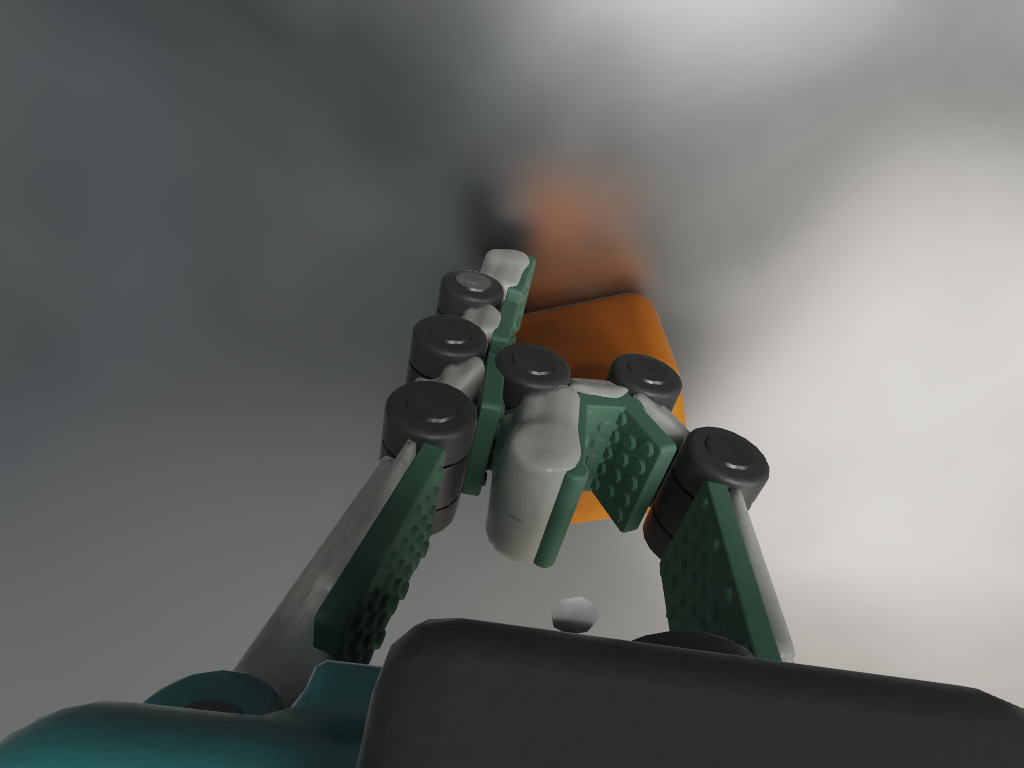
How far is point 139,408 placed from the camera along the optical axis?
209 millimetres

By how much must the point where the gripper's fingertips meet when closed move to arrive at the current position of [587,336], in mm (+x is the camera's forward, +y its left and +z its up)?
(6, -18, -4)

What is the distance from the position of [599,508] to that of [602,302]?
0.059m

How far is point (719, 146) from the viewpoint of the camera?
15.2cm

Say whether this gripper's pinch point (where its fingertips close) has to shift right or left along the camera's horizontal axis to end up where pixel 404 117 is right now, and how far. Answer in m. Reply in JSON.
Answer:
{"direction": "left", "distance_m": 0.030}

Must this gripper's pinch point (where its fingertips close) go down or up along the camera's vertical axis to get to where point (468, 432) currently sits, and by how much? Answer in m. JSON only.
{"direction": "down", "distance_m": 0.024}

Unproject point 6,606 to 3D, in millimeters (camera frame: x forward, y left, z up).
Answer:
(281, 245, -108)

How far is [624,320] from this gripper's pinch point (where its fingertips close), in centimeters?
2.9

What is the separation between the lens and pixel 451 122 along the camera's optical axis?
151mm

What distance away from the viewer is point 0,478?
232 millimetres

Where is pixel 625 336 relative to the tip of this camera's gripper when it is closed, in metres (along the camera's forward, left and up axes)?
(0.001, -0.027, -0.004)

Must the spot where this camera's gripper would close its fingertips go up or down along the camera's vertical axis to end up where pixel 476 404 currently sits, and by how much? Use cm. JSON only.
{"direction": "down", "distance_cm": 2.1}

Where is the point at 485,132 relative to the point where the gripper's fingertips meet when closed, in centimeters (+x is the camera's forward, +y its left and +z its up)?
(0.3, 0.9, 4.9)

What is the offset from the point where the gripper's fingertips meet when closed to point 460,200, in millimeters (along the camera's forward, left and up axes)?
(14, 16, 35)

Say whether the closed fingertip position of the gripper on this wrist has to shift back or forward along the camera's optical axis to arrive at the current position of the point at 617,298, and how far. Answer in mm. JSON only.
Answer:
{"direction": "forward", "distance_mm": 19}

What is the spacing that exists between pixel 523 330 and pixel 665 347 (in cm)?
4.1

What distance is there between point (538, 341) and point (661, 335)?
3.3 cm

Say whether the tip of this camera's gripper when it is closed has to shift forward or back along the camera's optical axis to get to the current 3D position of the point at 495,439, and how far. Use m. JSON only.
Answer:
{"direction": "back", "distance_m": 0.040}

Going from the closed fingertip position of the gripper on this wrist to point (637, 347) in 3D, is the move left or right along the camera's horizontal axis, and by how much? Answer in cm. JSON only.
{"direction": "right", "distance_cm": 2.9}

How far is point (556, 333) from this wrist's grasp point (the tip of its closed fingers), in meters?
0.015
